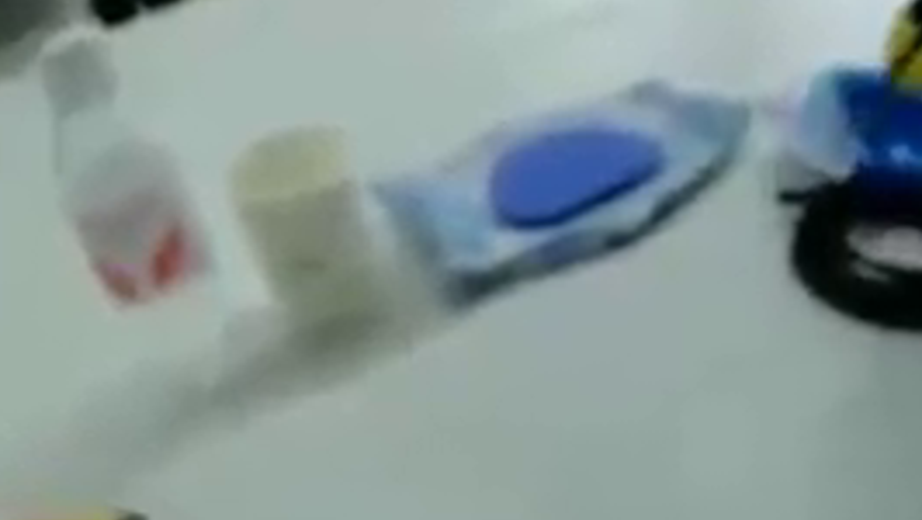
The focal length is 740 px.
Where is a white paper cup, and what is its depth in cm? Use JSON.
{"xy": [296, 185], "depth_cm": 32.2}
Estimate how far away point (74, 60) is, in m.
0.244
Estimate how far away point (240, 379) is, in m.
0.330
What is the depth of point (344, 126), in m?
0.548
